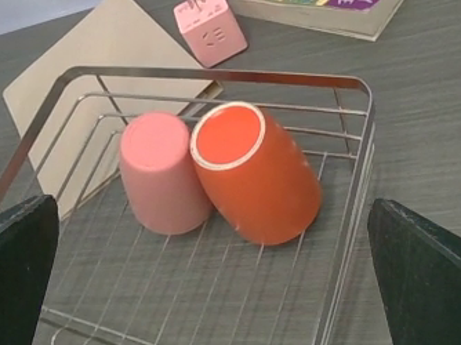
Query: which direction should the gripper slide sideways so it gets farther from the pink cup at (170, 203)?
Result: right
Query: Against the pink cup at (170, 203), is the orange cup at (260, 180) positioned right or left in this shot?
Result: right
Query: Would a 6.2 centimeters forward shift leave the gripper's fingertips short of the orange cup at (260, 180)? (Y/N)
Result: Y
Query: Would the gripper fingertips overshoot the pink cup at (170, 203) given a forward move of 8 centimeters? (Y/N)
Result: N
